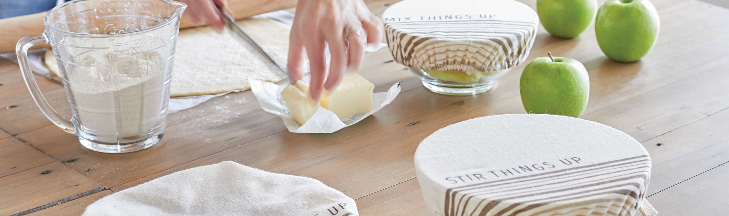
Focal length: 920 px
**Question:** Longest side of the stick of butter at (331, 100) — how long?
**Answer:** Roughly 10.7 cm.

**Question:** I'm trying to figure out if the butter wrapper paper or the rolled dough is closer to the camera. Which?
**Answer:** The butter wrapper paper.

